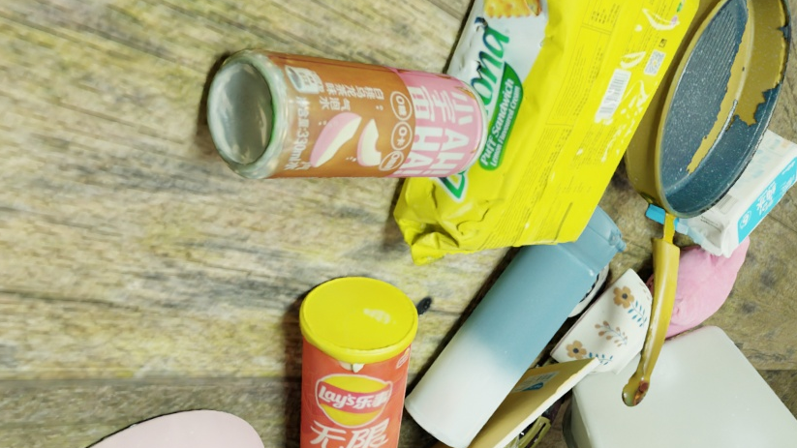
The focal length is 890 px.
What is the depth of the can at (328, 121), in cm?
45.2
